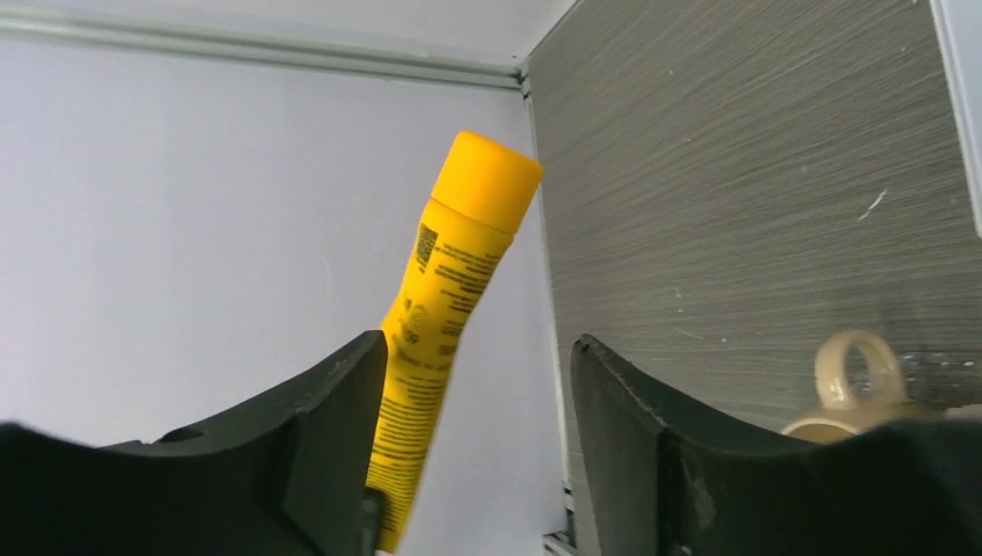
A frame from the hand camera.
The gap between the jaw tips and the tube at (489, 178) is about 4.9 centimetres.
